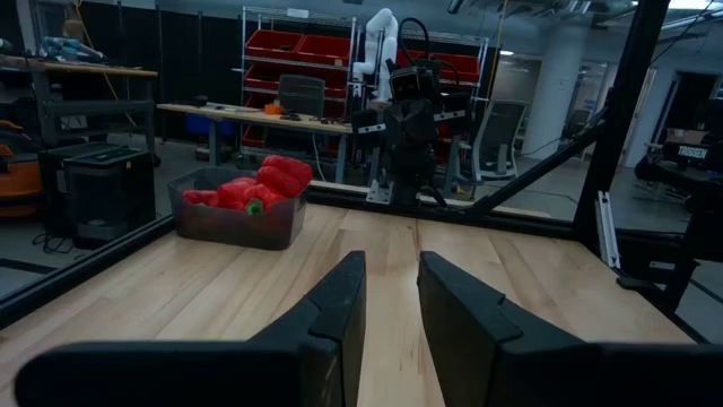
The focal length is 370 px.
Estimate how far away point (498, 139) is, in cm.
290.9
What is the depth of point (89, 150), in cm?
223.4
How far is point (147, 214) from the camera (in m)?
2.377
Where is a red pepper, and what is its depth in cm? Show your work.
Location: (275, 179)
Edges: (258, 170), (299, 191)
Size in pixels = √((299 − 258)² + (191 − 170)²) = 46 px
Actual size ≈ 7.3 cm
Depth = focal length × actual size / size in pixels = 370 × 7.3 / 46 = 58.7 cm
